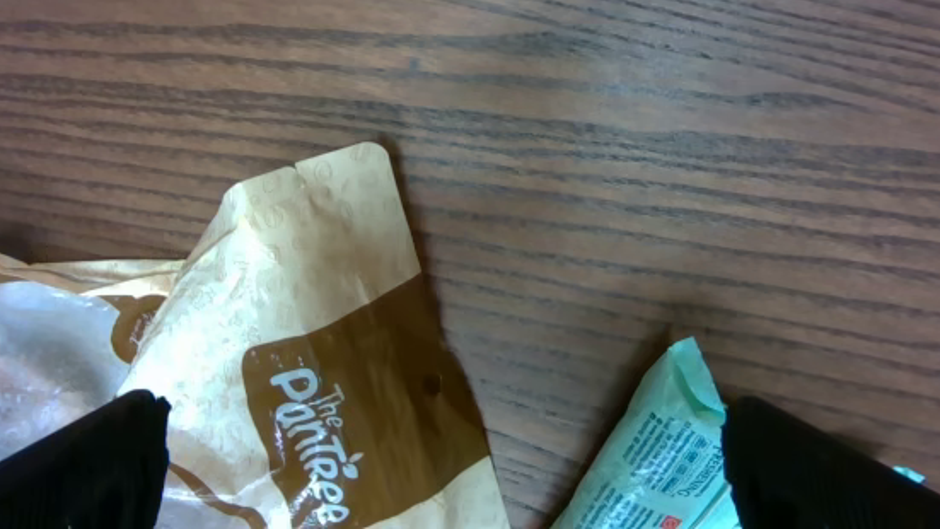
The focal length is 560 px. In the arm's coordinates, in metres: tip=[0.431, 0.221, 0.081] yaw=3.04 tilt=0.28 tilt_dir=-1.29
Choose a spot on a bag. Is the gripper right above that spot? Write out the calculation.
Bag: at (302, 350)
Spot straight below the gripper: (489, 283)
Error right in the picture ≈ -0.050 m
Error up in the picture ≈ -0.011 m
Picture right, in the arm's axes = (cos(yaw), sin(yaw)) = (cos(3.04), sin(3.04)) = (-0.995, 0.101)
Picture up, in the arm's axes = (-sin(yaw), cos(yaw)) = (-0.101, -0.995)
Move = error right × picture right + error up × picture up = -0.050 × (-0.995, 0.101) + (-0.011) × (-0.101, -0.995) = (0.051, 0.006) m
New position = tip + move = (0.431, 0.221) + (0.051, 0.006) = (0.482, 0.227) m
Length of the move = √(0.051² + 0.006²) = 0.051 m
Lined up (within 0.02 m)? 0.051 ≥ 0.02, so no
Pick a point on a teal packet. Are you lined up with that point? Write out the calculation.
Teal packet: at (669, 446)
Spot straight below the gripper: (489, 283)
Error right in the picture ≈ 0.053 m
Error up in the picture ≈ -0.038 m
Picture right, in the arm's axes = (cos(yaw), sin(yaw)) = (cos(3.04), sin(3.04)) = (-0.995, 0.101)
Picture up, in the arm's axes = (-sin(yaw), cos(yaw)) = (-0.101, -0.995)
Move = error right × picture right + error up × picture up = 0.053 × (-0.995, 0.101) + (-0.038) × (-0.101, -0.995) = (-0.049, 0.043) m
New position = tip + move = (0.431, 0.221) + (-0.049, 0.043) = (0.382, 0.264) m
Length of the move = √((-0.049)² + 0.043²) = 0.065 m
Lined up (within 0.02 m)? 0.065 ≥ 0.02, so no
